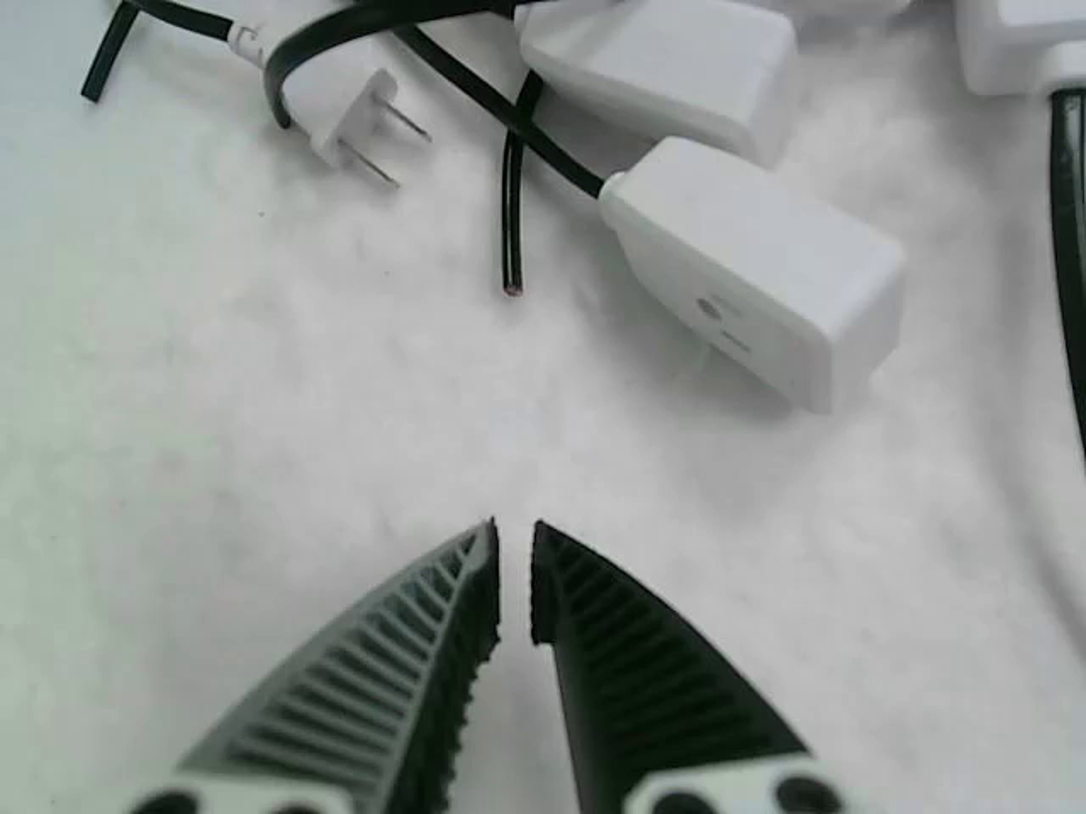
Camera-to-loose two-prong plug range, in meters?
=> It's roughly 0.165m from the lens.
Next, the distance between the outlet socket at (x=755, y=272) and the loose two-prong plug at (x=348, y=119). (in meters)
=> Close to 0.096m.
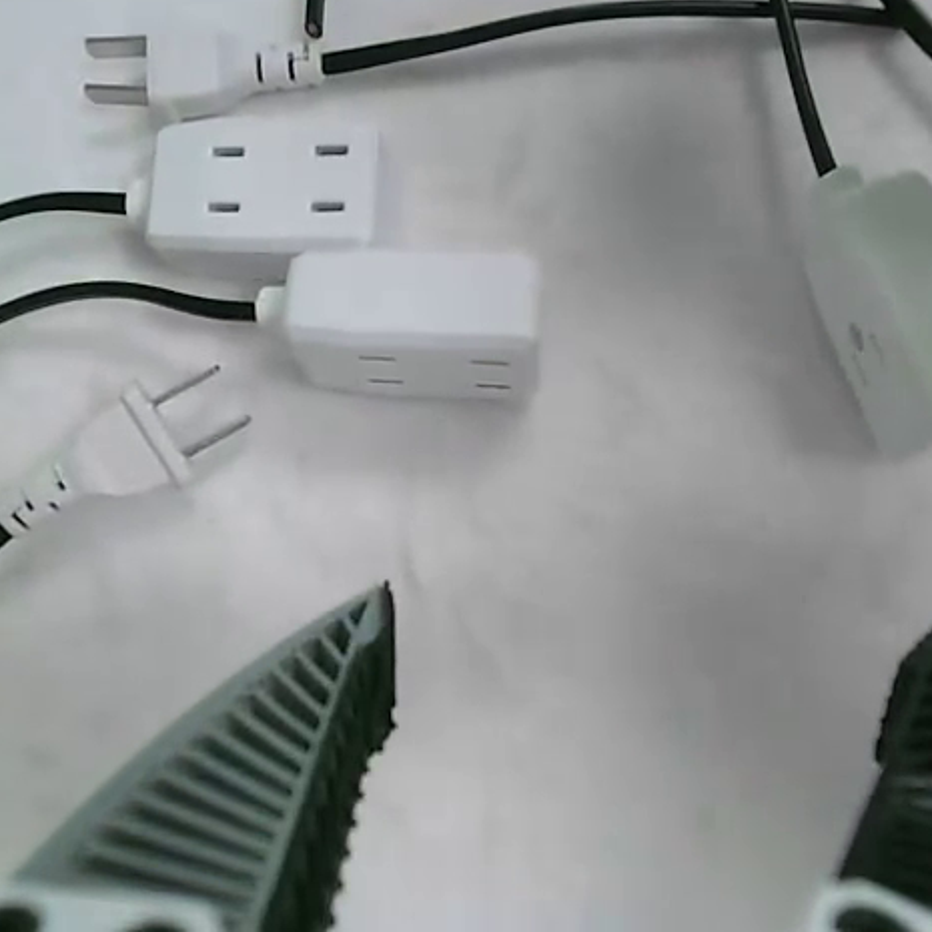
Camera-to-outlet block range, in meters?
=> It's roughly 0.157m from the lens.
